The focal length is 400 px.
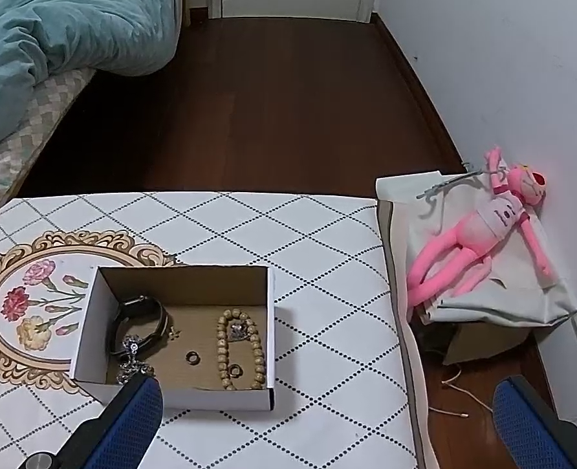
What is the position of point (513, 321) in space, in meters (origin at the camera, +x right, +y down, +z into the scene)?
(0.429, 0.162, 0.666)

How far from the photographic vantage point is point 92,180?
3.793ft

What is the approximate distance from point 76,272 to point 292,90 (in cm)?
125.9

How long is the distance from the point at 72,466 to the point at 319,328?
1.154 feet

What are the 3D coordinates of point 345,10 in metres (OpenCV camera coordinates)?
(0.291, -1.279, 2.008)

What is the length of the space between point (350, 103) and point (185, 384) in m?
1.322

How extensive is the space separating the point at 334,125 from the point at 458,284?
0.808m

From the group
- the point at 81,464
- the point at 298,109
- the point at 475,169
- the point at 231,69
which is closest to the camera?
the point at 81,464

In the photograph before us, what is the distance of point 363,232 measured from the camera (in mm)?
488

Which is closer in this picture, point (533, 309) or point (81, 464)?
point (81, 464)

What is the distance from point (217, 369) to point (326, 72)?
1520 mm

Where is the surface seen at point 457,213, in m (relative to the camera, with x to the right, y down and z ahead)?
(0.378, -0.052, 0.845)

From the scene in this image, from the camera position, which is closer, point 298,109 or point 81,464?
point 81,464

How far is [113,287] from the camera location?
15.08 inches

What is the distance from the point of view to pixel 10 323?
0.386m

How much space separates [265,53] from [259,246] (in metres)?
1.516

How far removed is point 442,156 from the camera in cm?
128.2

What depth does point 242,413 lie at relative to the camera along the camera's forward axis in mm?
346

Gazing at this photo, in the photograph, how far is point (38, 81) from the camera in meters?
0.678

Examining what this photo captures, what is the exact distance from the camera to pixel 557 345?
690mm

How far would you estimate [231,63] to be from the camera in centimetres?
164.0

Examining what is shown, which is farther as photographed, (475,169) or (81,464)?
(475,169)

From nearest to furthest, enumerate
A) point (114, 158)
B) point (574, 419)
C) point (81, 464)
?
point (81, 464) → point (574, 419) → point (114, 158)
